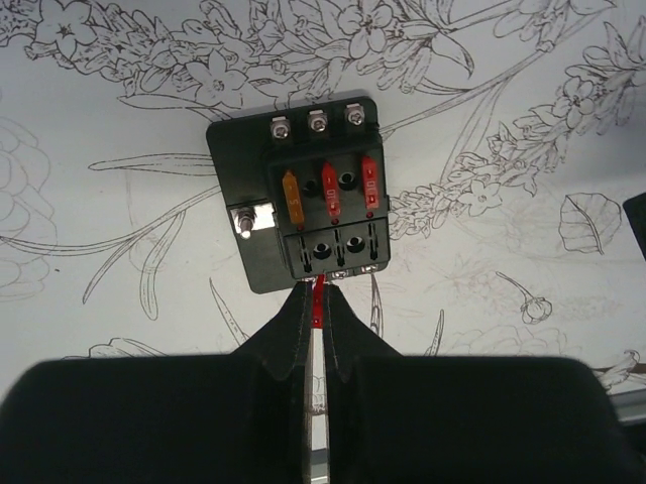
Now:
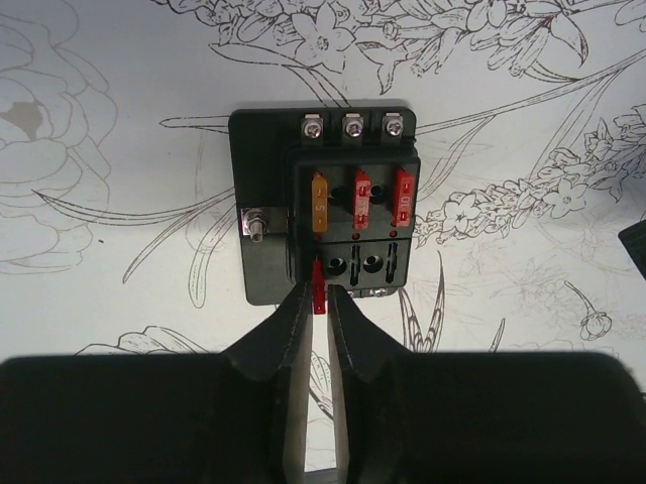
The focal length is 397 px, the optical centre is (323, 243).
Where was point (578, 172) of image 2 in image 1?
[488, 173]
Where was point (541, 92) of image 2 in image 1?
[435, 104]
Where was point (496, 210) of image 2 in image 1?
[413, 213]
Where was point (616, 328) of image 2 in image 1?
[557, 311]
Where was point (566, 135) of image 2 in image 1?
[469, 140]
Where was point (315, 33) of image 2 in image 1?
[210, 77]
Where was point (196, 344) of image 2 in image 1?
[157, 350]
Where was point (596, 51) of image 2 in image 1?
[481, 63]
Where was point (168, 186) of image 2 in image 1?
[106, 219]
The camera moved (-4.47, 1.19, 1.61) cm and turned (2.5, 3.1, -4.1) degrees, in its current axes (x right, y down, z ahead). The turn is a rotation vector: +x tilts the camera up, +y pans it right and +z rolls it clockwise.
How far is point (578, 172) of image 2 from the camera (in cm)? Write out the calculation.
Match in image 1: (488, 173)
Lens distortion: small
With the camera's turn undone = (488, 173) rotated by (-2.5, -3.1, 4.1) degrees = (466, 203)
Disparity in x = 466 − 578 = -112 px
Pixels from centre = 466 − 323 = 143 px
Depth = (focal length × move right − pixels from centre × move ahead) / disparity = (397 × (-4.47) − 143 × 1.61) / (-112) = (-1774.59 − 230.23) / (-112) = -2004.82 / (-112) = 17.9 cm
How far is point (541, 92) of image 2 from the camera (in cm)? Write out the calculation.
Match in image 1: (435, 104)
Lens distortion: small
With the camera's turn undone = (435, 104) rotated by (-2.5, -3.1, 4.1) degrees = (420, 132)
Disparity in x = 420 − 541 = -121 px
Pixels from centre = 420 − 323 = 97 px
Depth = (focal length × move right − pixels from centre × move ahead) / disparity = (397 × (-4.47) − 97 × 1.61) / (-121) = (-1774.59 − 156.17) / (-121) = -1930.76 / (-121) = 16.0 cm
